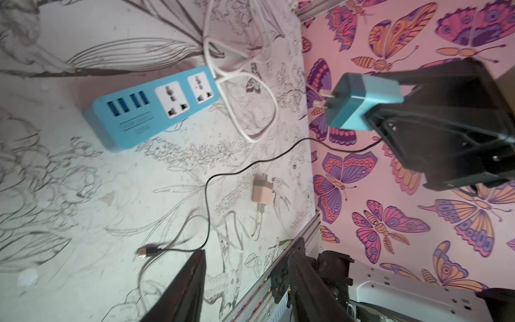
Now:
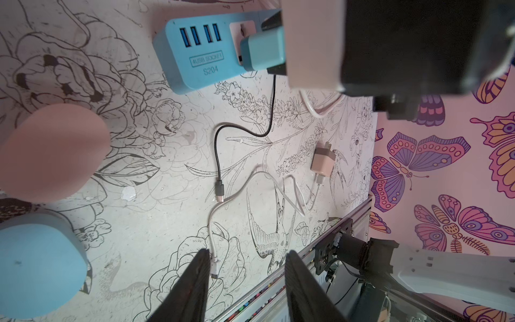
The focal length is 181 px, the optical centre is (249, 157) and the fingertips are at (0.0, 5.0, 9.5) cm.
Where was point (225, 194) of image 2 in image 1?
[158, 248]
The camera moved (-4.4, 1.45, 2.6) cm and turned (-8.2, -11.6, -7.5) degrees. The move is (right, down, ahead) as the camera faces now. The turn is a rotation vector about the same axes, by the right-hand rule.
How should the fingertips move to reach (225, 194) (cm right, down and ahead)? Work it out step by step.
Same point in image 1: (158, 248)
Lens distortion: small
With the camera's turn undone = (158, 248) rotated by (8.2, 11.6, 7.5) degrees = (196, 203)
Parallax in x = 196 - 225 = -29 px
Pixels from centre = 196 - 249 = -53 px
Depth = (focal length · move right - pixels from centre · move ahead) / parallax = (181 · (-4.4) - (-53) · 2.6) / (-29) = (-796.4 - (-137.8)) / (-29) = -658.6 / (-29) = 22.7 cm
Right of the camera ≈ -2.9 cm
Down from the camera ≈ 4.4 cm
From the fingertips = (right, down, depth) - fingertips = (-2.9, 4.4, 22.7) - (0.0, 5.0, 9.5) = (-2.9, -0.6, 13.2) cm
Would closing now pinch that exact spot? no
